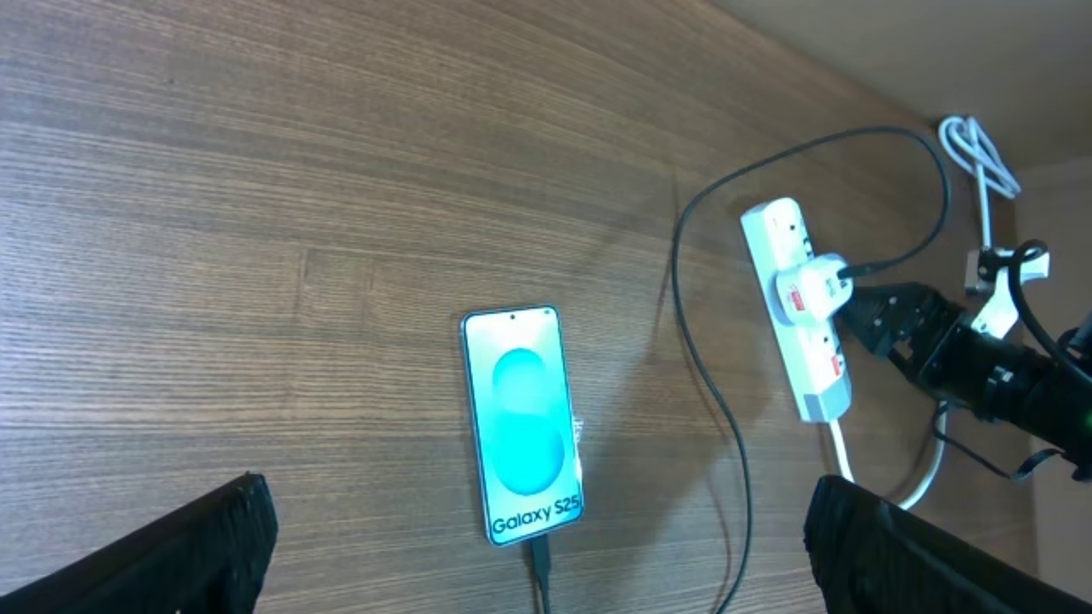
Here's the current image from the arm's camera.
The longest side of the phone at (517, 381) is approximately 14.7 cm.
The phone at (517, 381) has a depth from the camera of 36.1 cm.
